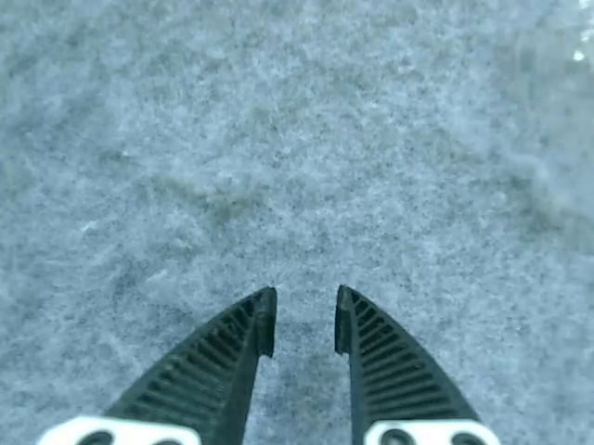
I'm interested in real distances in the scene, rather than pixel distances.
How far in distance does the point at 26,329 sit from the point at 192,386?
8.7 cm

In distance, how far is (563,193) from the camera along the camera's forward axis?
13.7cm

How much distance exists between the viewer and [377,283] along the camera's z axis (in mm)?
136

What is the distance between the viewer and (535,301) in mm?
133

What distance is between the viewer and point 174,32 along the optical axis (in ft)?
0.492

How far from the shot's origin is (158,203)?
0.141 m

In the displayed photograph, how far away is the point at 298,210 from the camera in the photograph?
14.0 centimetres

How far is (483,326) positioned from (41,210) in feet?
0.495

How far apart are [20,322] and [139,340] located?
0.134ft

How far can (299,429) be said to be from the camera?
0.428 feet

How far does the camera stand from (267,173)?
0.464 feet

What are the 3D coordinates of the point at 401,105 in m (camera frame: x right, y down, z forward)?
(0.032, -0.040, 0.143)

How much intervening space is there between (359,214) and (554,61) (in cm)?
8.5

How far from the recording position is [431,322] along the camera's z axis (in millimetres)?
133

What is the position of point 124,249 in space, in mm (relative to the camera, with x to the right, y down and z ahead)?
(-61, 9, 140)

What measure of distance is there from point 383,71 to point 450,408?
109 mm

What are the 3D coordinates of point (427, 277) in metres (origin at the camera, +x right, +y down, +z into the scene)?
(0.039, 0.018, 0.135)

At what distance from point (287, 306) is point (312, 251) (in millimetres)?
20
